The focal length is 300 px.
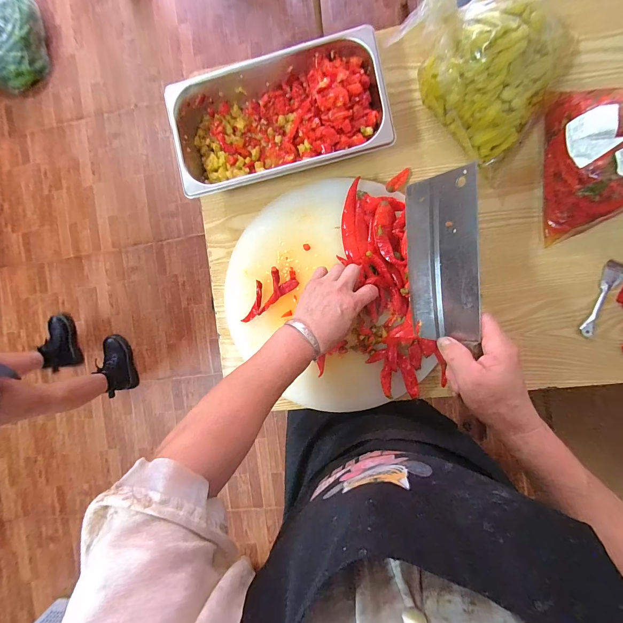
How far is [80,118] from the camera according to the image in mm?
1345

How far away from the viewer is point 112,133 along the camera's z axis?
4.355ft

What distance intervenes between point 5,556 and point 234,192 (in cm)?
198.2

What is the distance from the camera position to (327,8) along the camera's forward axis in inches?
45.53

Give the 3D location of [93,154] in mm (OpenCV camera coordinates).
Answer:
(-981, -709, 1346)

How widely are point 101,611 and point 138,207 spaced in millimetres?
1470

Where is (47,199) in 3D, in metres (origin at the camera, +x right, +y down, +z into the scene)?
(-1.280, -0.542, 1.447)

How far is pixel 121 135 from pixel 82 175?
0.261m

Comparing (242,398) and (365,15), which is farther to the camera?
(365,15)

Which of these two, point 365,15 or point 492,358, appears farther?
point 365,15

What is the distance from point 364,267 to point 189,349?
3.595 ft

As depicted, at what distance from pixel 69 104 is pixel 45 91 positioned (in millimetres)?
139

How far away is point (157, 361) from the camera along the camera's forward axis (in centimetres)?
135.3

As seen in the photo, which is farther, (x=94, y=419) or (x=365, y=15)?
(x=94, y=419)

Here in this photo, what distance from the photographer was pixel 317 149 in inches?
17.95

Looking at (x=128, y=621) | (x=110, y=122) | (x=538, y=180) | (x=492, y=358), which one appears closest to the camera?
(x=128, y=621)

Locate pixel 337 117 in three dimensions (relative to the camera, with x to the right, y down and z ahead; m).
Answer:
(0.036, -0.271, 0.418)

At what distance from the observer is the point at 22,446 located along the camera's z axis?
1.341 metres

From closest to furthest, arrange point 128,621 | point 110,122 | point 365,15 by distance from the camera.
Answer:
point 128,621
point 365,15
point 110,122

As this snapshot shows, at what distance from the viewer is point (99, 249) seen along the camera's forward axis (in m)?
1.376

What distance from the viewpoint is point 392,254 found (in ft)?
1.431

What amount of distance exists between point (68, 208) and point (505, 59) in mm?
1818

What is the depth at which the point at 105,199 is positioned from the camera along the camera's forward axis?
53.17 inches
